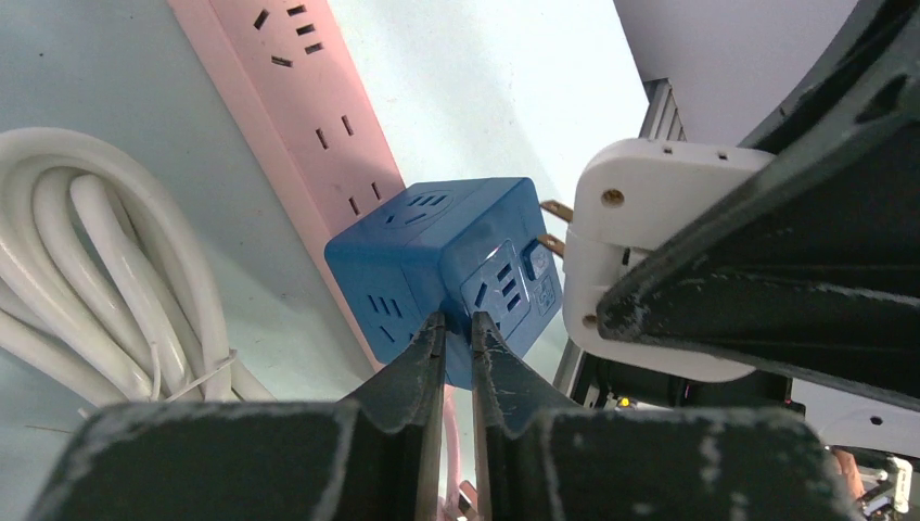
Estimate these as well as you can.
Cropping away the upper part of the picture bit by bit, which of the blue cube socket or the pink power strip is the last to remain?
the blue cube socket
If a perception system reported the pink power strip's side relative to the gripper in the camera view with left and right swapped by a bug, which side would it report, left or right?
right
Scanning the image from left to right, is the blue cube socket passed before the pink power strip?
no
